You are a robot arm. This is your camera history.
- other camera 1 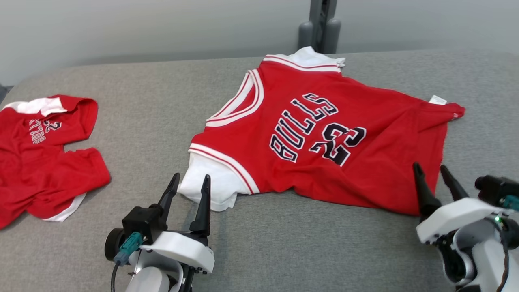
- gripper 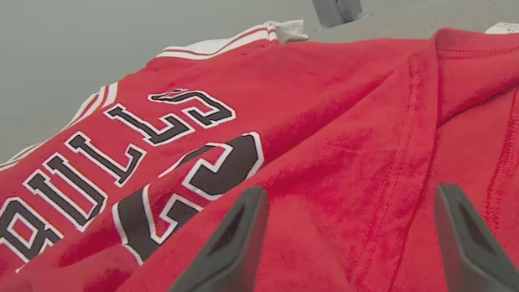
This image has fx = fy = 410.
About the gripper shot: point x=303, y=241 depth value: 16.9 cm
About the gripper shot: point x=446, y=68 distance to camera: 20.8 cm
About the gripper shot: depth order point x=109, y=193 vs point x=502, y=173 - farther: point x=109, y=193
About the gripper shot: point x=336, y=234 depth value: 17.1 cm
